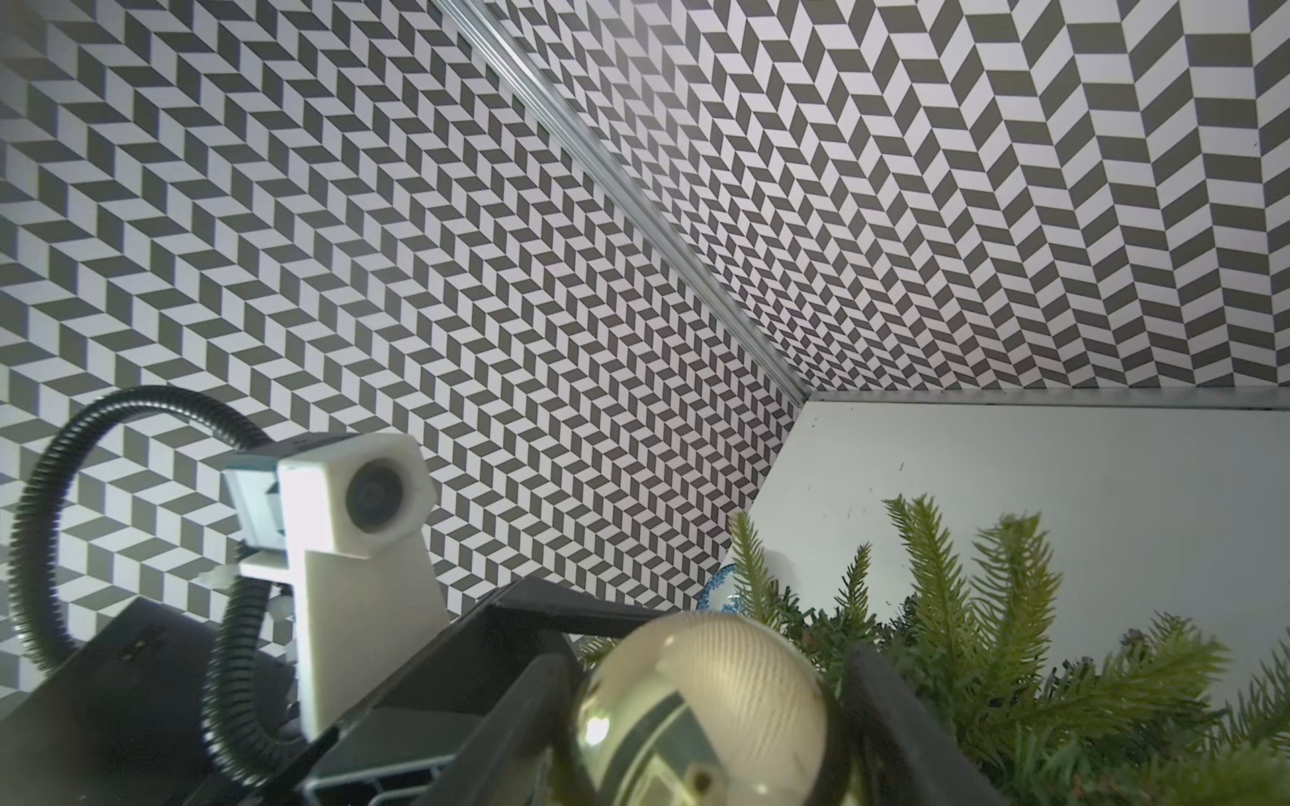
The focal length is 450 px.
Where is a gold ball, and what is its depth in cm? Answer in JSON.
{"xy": [705, 720], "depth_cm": 6.8}
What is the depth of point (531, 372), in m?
0.630
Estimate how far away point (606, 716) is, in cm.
7.2
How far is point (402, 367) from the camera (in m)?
0.549
